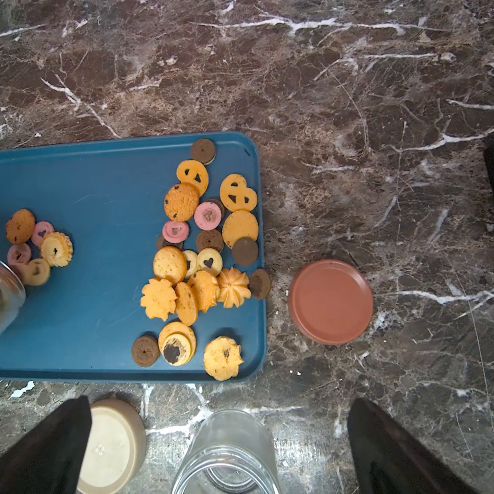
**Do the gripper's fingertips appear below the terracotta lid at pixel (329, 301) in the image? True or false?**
True.

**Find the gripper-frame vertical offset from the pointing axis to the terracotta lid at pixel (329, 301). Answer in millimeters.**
You'd move 79 millimetres down.

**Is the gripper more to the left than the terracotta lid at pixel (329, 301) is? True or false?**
True.

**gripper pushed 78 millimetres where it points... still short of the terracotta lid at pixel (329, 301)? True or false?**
True.

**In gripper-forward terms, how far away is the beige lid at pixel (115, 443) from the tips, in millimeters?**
Around 110 millimetres forward.

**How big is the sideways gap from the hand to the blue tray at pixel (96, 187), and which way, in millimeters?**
It's 158 millimetres to the left.

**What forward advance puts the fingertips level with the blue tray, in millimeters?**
Around 289 millimetres forward.

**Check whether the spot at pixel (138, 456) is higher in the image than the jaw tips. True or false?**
False.

